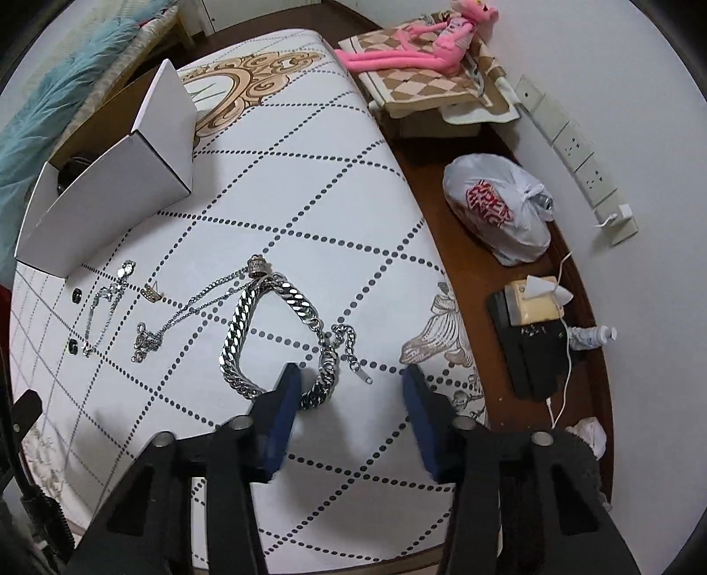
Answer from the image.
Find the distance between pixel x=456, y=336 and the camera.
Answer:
13.3 cm
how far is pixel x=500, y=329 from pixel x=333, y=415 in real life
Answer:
53.6 cm
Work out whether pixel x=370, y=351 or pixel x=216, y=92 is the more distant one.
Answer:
Pixel x=216, y=92
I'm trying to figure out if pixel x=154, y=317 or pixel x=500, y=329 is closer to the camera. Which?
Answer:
Pixel x=154, y=317
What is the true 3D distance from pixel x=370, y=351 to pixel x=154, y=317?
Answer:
13.5 cm
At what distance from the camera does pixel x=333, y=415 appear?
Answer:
12.5 cm
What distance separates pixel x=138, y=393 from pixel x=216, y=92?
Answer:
28.1 cm
